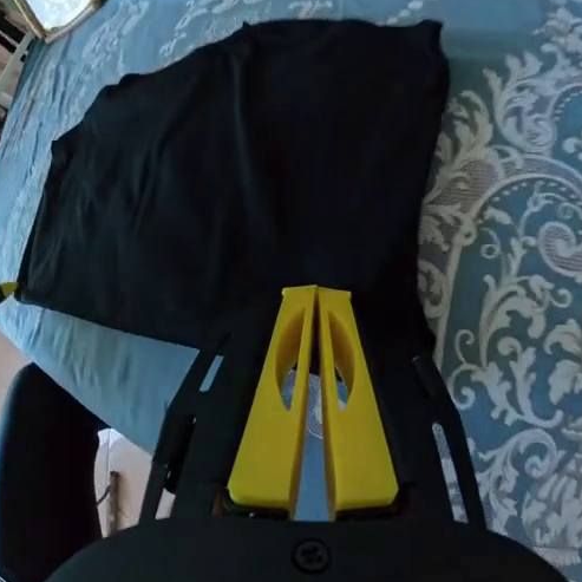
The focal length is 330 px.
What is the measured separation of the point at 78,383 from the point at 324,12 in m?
0.588

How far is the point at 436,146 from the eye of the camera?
0.798 feet

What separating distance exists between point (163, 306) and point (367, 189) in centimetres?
23.1

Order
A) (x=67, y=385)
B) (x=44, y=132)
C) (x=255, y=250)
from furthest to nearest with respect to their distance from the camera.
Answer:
(x=44, y=132) → (x=67, y=385) → (x=255, y=250)

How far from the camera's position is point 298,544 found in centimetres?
4.5

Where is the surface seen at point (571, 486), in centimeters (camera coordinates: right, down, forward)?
(20.0, 14.1, 15.7)

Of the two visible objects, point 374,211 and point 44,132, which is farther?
point 44,132

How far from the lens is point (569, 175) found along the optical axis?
0.195 meters

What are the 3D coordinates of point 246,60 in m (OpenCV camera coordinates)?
(-0.057, -0.273, 0.340)

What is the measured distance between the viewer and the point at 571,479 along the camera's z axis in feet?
0.522

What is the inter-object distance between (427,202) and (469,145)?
6.3 centimetres

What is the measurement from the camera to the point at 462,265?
22.7 cm

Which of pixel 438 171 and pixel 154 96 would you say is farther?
pixel 154 96

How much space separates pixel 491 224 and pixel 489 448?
0.166m

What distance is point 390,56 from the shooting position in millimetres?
262

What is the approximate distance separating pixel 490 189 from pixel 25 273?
0.727 m

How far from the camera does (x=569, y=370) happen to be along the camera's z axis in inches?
7.02

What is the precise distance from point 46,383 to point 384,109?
0.646 metres

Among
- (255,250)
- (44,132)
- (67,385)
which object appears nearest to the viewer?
(255,250)

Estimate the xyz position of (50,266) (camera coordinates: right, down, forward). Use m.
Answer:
(-0.408, -0.044, 0.480)

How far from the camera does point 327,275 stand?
0.258 m

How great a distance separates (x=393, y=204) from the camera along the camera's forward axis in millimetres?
244

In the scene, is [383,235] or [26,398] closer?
[383,235]
